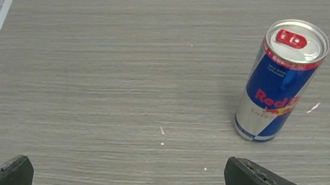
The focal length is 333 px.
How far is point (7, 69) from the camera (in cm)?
45.1
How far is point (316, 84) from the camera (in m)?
0.420
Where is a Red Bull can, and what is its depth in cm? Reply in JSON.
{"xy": [280, 81], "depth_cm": 28.7}
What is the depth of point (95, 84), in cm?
43.2
